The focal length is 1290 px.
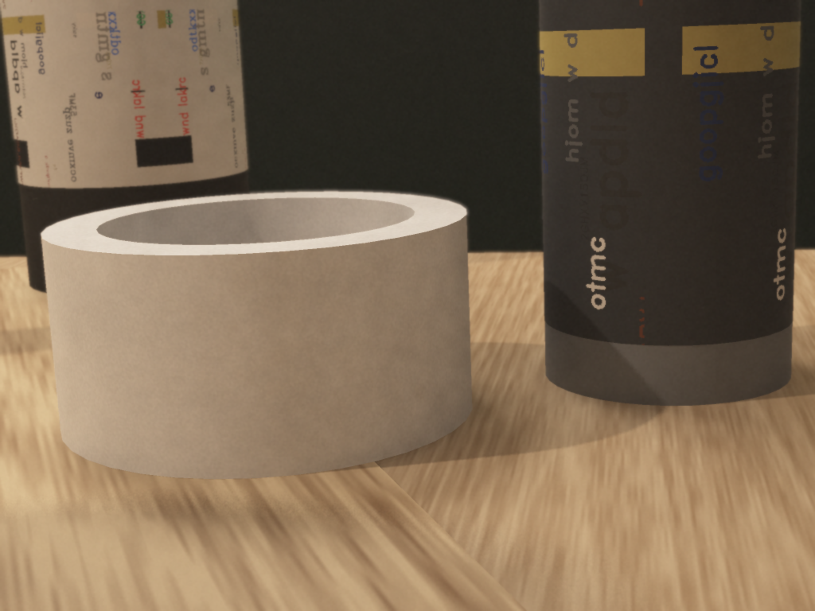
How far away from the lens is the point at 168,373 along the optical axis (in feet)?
0.88

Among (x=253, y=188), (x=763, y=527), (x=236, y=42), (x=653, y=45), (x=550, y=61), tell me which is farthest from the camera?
(x=253, y=188)

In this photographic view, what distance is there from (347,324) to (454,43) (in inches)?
21.49

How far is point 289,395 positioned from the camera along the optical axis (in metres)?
0.27

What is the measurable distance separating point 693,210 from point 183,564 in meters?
0.15

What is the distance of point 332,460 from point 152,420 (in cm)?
3.9

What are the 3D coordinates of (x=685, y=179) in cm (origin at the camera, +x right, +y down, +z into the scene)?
(6.5, -2.9, 30.0)

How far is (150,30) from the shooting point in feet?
1.49

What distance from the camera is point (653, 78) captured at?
0.30 m

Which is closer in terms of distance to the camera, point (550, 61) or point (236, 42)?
point (550, 61)

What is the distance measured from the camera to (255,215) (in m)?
0.35

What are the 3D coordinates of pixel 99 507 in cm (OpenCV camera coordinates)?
(-6.2, 4.0, 25.8)

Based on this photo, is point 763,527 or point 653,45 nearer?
point 763,527

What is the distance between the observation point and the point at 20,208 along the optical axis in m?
0.86

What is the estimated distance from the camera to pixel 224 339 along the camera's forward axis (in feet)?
0.87

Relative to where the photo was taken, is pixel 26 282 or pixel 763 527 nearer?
pixel 763 527

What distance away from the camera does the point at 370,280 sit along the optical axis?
27.1 centimetres

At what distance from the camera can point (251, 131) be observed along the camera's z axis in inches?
32.36

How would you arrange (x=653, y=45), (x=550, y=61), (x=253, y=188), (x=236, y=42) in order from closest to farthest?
(x=653, y=45)
(x=550, y=61)
(x=236, y=42)
(x=253, y=188)

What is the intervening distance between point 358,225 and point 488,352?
58 mm

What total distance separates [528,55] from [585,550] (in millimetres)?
590

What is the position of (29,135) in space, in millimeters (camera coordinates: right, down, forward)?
(-138, -62, 470)

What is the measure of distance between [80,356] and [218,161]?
0.21 m
